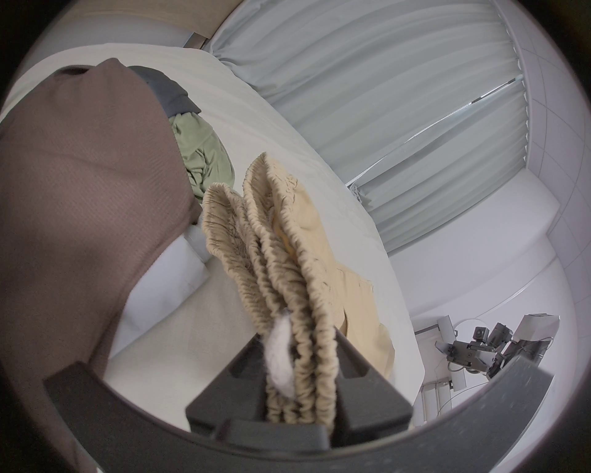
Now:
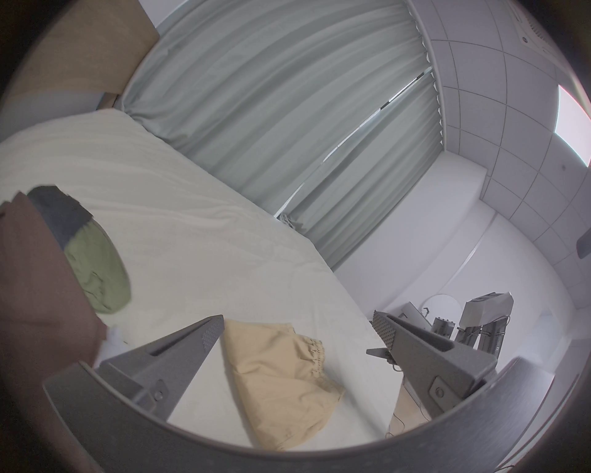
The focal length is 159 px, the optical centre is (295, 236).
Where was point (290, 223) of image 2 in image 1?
[359, 196]
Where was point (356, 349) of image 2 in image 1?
[402, 333]
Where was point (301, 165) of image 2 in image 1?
[385, 139]
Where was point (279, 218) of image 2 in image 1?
[349, 188]
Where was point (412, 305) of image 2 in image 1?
[449, 320]
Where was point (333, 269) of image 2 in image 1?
[388, 255]
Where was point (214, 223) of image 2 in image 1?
[304, 167]
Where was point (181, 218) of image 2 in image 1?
[278, 151]
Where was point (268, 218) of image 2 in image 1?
[341, 184]
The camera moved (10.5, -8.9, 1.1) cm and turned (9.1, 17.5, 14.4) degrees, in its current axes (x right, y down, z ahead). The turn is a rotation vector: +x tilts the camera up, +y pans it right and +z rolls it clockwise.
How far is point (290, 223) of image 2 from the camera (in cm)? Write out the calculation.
Match in image 1: (359, 196)
Lens distortion: small
Corrected for the turn = (359, 196) rotated by (-9.1, -17.5, -14.4) degrees = (299, 216)
Parallax in x = 299 − 290 = 9 px, too small to triangulate
Depth ≈ 152.9 cm
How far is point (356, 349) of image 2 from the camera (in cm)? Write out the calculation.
Match in image 1: (402, 333)
Lens distortion: too large to triangulate
Depth ≈ 55.7 cm
